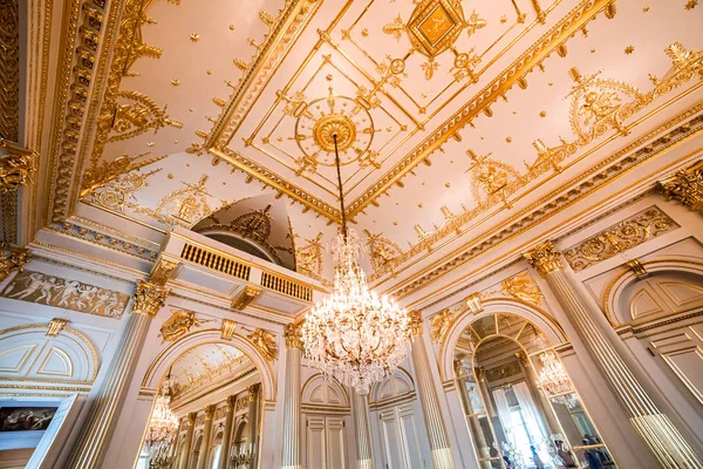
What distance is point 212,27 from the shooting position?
178 inches

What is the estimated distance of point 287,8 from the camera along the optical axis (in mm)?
4484

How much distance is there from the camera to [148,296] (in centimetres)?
558

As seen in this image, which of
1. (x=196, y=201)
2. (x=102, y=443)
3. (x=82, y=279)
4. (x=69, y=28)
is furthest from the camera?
(x=196, y=201)

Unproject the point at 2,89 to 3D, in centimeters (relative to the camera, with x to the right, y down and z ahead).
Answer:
(-326, -135, 275)

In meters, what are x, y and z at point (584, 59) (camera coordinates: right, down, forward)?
(3.98, -3.00, 5.04)

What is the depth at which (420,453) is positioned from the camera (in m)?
6.14

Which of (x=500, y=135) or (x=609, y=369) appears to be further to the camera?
(x=500, y=135)

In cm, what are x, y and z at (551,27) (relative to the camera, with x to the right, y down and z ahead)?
(328, -339, 483)

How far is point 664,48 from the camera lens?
4.63 meters

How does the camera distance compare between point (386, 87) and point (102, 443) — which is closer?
point (102, 443)

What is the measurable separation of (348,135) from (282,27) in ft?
7.51

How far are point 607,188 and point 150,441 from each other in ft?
43.1

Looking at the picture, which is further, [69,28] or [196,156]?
[196,156]

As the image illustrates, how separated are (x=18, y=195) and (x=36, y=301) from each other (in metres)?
1.87

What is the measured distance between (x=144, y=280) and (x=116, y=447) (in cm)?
272

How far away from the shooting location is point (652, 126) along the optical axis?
4.90 m

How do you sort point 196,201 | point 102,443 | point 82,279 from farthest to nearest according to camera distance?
1. point 196,201
2. point 82,279
3. point 102,443

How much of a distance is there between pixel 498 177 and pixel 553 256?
78.2 inches

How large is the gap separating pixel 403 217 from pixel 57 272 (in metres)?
7.05

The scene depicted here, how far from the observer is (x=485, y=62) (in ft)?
17.5

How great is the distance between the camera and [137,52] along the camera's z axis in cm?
430

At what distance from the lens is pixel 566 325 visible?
514 cm
